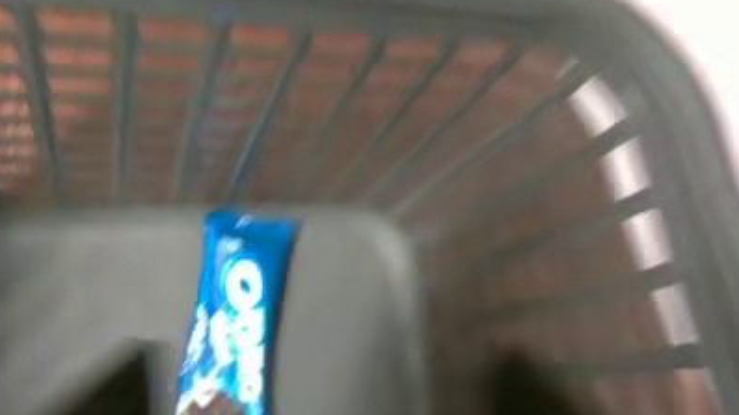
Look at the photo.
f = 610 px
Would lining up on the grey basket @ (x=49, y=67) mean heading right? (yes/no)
no
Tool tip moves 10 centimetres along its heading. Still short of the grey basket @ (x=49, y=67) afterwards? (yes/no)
yes
